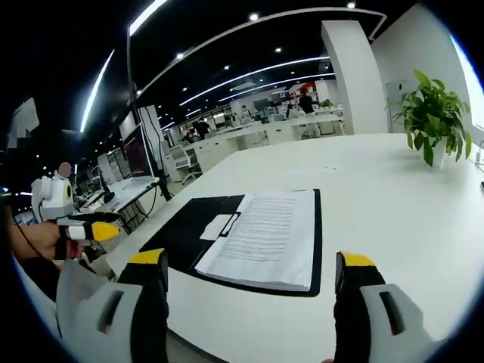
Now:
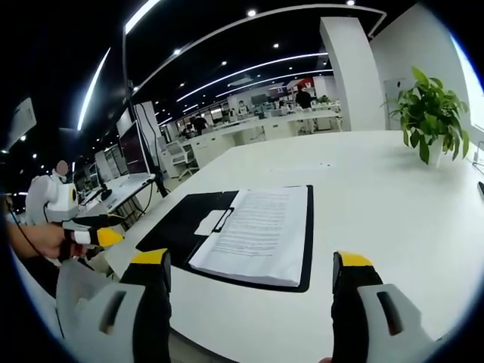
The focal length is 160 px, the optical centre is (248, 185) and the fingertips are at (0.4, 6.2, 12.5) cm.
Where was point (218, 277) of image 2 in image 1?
[225, 283]
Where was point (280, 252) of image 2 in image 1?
[289, 257]
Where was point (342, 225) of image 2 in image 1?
[350, 229]
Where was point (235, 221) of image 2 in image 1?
[242, 226]
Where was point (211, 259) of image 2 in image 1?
[218, 264]
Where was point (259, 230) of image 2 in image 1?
[266, 234]
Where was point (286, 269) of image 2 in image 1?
[296, 274]
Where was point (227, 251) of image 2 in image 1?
[234, 256]
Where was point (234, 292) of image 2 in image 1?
[242, 297]
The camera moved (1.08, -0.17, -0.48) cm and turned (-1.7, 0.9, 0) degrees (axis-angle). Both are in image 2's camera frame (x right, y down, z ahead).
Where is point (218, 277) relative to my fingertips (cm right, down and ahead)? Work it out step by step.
Match in image 1: (225, 283)
Lens distortion: too large to triangulate
Depth ≈ 25.2 cm
Right of the camera ≈ -5.5 cm
Down from the camera ≈ 16.9 cm
Offset = (right, down, depth) - fingertips = (-5.5, 16.9, 25.2) - (0.4, 6.2, 12.5) = (-5.9, 10.7, 12.7) cm
Between the fingers? no
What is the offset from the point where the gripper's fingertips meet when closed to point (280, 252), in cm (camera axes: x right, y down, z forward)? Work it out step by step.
Match in image 1: (289, 257)
Lens distortion: small
Corrected for the turn = (289, 257) rotated by (1.7, -0.9, 0) degrees = (286, 251)
Disparity in x = 286 - 280 = 6 px, too small to triangulate
Depth ≈ 25.7 cm
Right of the camera ≈ 5.5 cm
Down from the camera ≈ 11.8 cm
Offset = (right, down, depth) - fingertips = (5.5, 11.8, 25.7) - (0.4, 6.2, 12.5) = (5.1, 5.6, 13.2) cm
Between the fingers? no
